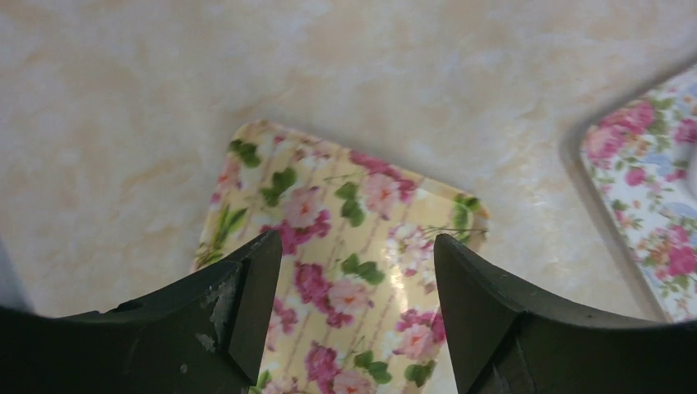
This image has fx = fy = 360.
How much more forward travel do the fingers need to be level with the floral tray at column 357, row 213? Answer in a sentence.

Looking down the gripper's axis, the fingertips are behind the floral tray at column 357, row 213 by 96 millimetres.

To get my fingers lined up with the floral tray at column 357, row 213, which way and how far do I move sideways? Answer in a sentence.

The left-right offset of the floral tray at column 357, row 213 with respect to the end effector is 2 millimetres to the right.

